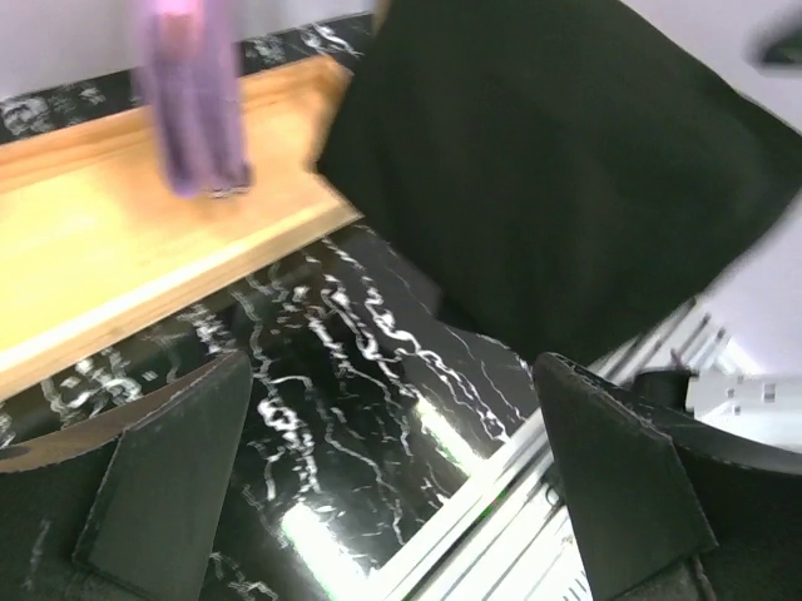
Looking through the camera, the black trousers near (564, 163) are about 28.4 centimeters away.
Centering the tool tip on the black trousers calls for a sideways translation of 9.5 centimeters to the right.
